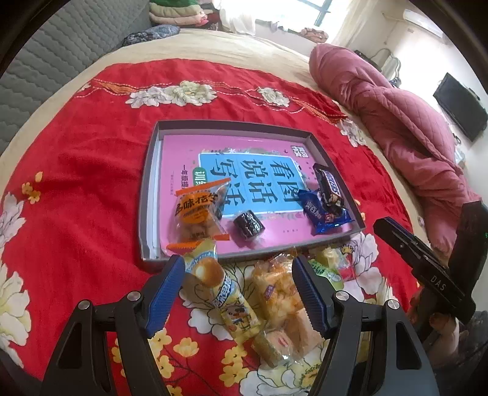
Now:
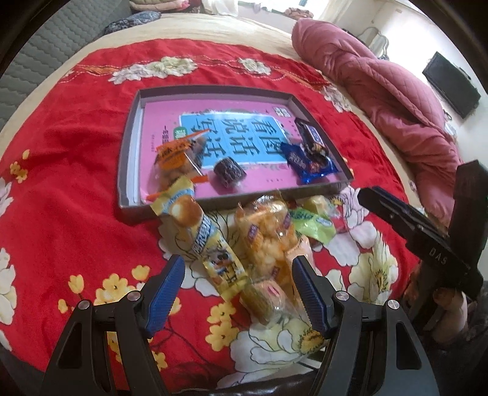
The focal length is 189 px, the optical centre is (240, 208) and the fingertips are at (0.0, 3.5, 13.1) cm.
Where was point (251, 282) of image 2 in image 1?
[264, 334]
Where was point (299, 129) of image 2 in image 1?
[316, 174]
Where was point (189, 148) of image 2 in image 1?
[211, 203]
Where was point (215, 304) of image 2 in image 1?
[229, 348]
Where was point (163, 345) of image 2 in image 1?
[180, 381]
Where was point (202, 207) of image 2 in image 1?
[223, 265]
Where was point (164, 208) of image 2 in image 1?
[188, 268]
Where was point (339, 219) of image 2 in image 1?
[348, 269]
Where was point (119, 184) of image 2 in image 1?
[139, 231]
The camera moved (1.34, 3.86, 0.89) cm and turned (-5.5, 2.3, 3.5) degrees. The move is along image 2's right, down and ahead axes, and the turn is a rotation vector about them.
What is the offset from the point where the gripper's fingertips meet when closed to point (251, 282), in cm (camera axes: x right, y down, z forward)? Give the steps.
Same point in image 1: (264, 334)
Lens distortion: too large to triangulate
Depth ~ 14.5 cm
Right of the camera ~ 0.9 cm
Down from the camera ~ 6.0 cm
Offset = (right, down, depth) - fingertips = (0.9, 6.0, 14.5) - (0.0, 3.5, 13.1) = (0.9, 2.5, 1.4) cm
Between the fingers? no
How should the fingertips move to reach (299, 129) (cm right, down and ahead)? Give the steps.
Same point in image 1: (316, 174)
Lens distortion: too large to triangulate
Depth ~ 26.2 cm
Right of the camera ~ 9.1 cm
Down from the camera ~ -12.2 cm
Offset = (right, down, depth) - fingertips = (9.1, -12.2, 26.2) - (0.0, 3.5, 13.1) = (9.1, -15.7, 13.1) cm
Between the fingers? no
